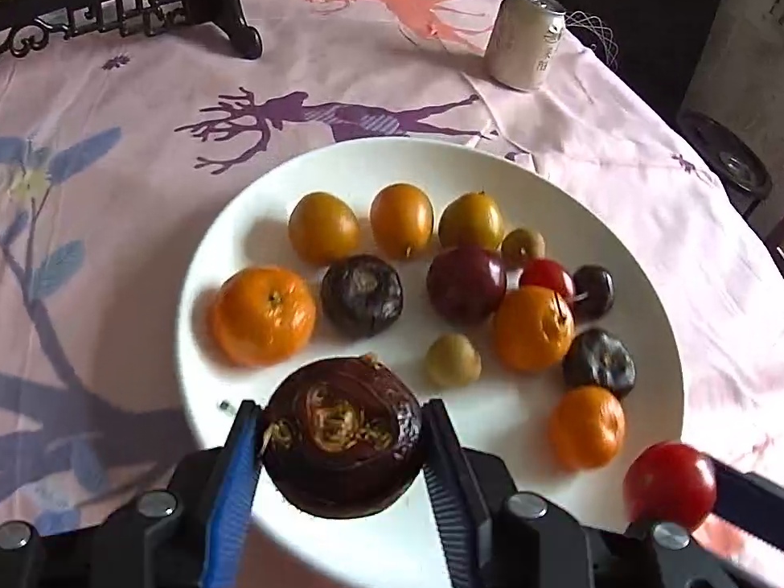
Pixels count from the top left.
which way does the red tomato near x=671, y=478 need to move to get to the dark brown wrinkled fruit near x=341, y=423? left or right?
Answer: Left.
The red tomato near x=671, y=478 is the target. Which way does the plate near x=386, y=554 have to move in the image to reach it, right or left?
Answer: Right.
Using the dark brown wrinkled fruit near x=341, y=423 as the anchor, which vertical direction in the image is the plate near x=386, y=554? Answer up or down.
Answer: Down.
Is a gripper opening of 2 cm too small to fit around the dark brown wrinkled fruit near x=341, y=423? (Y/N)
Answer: Y.
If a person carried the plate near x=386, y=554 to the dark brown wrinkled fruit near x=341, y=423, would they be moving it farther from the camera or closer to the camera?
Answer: Closer.
